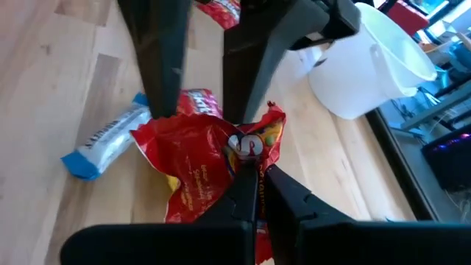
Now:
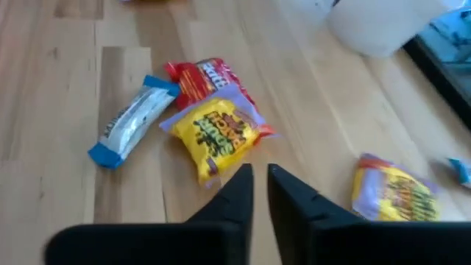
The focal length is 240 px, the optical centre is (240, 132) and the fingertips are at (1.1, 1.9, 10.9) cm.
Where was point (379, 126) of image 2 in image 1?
[337, 180]
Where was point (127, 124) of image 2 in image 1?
[113, 139]
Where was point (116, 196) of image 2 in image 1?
[83, 208]
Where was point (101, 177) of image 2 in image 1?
[70, 187]
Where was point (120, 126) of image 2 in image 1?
[105, 141]
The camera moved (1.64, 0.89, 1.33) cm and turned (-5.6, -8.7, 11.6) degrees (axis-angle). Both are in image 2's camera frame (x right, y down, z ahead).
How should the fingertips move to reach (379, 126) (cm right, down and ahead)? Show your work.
Same point in image 1: (337, 180)
Lens distortion: small
Corrected for the turn = (337, 180) rotated by (5.6, 8.7, -11.6) degrees = (387, 133)
Disparity in x = 387 - 379 = 8 px, too small to triangulate
Depth by eye: about 26.2 cm
Right of the camera = (x - centre x) * depth / focal length = (379 - 240) * 26.2 / 240 = 15.2 cm
Down from the camera = (y - centre y) * depth / focal length = (126 - 132) * 26.2 / 240 = -0.7 cm
Offset = (right, down, depth) - fingertips = (15.2, -0.7, 26.2) - (1.1, 1.9, 10.9) = (14.1, -2.6, 15.3) cm
If I closed now, would that point be between the fingertips? no
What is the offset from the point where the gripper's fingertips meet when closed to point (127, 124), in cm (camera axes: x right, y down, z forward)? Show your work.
Same point in image 1: (113, 139)
Lens distortion: small
Corrected for the turn = (113, 139) rotated by (5.6, 8.7, -11.6) degrees = (158, 136)
Disparity in x = 158 - 127 = 31 px
Pixels from centre = 158 - 240 = -82 px
Depth = (focal length * move right - pixels from centre * move ahead) / disparity = (240 * 1.64 - (-82) * 1.33) / 31 = (393.6 - (-109.06)) / 31 = 502.66 / 31 = 16.2 cm
Right of the camera = (x - centre x) * depth / focal length = (127 - 240) * 16.2 / 240 = -7.6 cm
Down from the camera = (y - centre y) * depth / focal length = (124 - 132) * 16.2 / 240 = -0.5 cm
Offset = (right, down, depth) - fingertips = (-7.6, -0.5, 16.2) - (1.1, 1.9, 10.9) = (-8.7, -2.4, 5.3) cm
If I closed now, would that point be between the fingertips? no
